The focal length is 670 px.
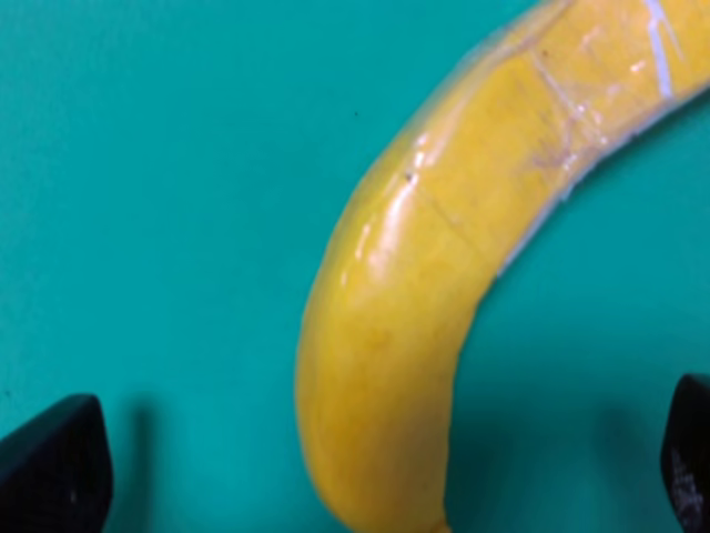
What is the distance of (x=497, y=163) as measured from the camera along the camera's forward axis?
11.9 centimetres

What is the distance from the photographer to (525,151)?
0.392 ft

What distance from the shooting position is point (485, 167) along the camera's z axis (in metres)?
0.118

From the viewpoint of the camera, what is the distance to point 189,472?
132mm

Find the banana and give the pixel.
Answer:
[444,278]
